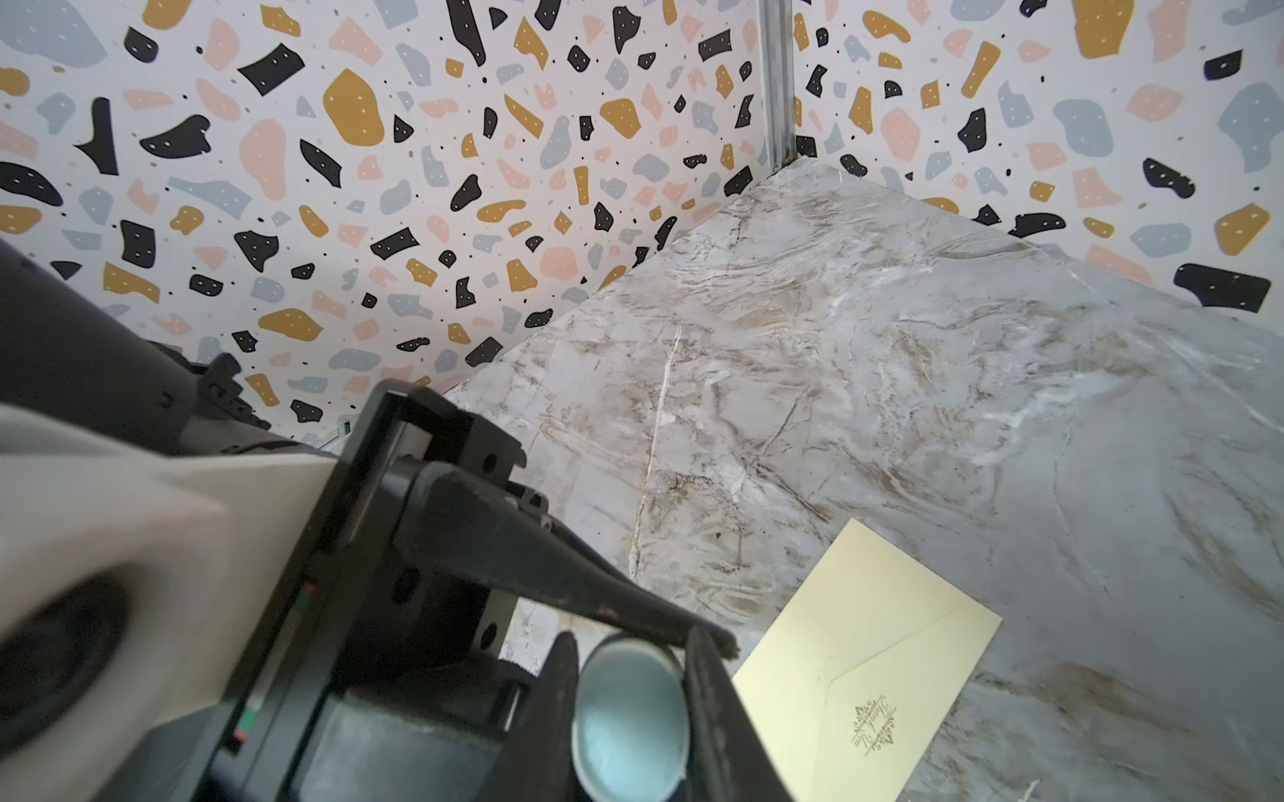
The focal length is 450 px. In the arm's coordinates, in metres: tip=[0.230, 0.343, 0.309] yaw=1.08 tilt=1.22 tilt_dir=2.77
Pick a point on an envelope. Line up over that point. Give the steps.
Envelope: at (868, 625)
Where the gripper would land: (759, 772)
Error right in the picture ≈ 0.094 m
Error up in the picture ≈ 0.076 m
Picture right, in the arm's axes = (cos(yaw), sin(yaw)) = (cos(1.08), sin(1.08)) = (0.471, 0.882)
Picture up, in the arm's axes = (-sin(yaw), cos(yaw)) = (-0.882, 0.471)
Move = error right · picture right + error up · picture up = 0.094 · (0.471, 0.882) + 0.076 · (-0.882, 0.471) = (-0.023, 0.119) m
Goal = tip + move = (0.230, 0.343) + (-0.023, 0.119) = (0.207, 0.462) m
Distance to move = √((-0.023)² + 0.119²) = 0.121 m
Lined up to begin with (within 0.02 m)? 0.121 ≥ 0.02, so no
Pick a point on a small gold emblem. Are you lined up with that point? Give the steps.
Small gold emblem: at (875, 726)
Where the gripper would land: (759, 772)
Error right in the picture ≈ 0.079 m
Error up in the picture ≈ 0.020 m
Picture right, in the arm's axes = (cos(yaw), sin(yaw)) = (cos(1.08), sin(1.08)) = (0.471, 0.882)
Picture up, in the arm's axes = (-sin(yaw), cos(yaw)) = (-0.882, 0.471)
Move = error right · picture right + error up · picture up = 0.079 · (0.471, 0.882) + 0.020 · (-0.882, 0.471) = (0.020, 0.079) m
Goal = tip + move = (0.230, 0.343) + (0.020, 0.079) = (0.250, 0.422) m
Distance to move = √(0.020² + 0.079²) = 0.081 m
Lined up (within 0.02 m)? 0.081 ≥ 0.02, so no
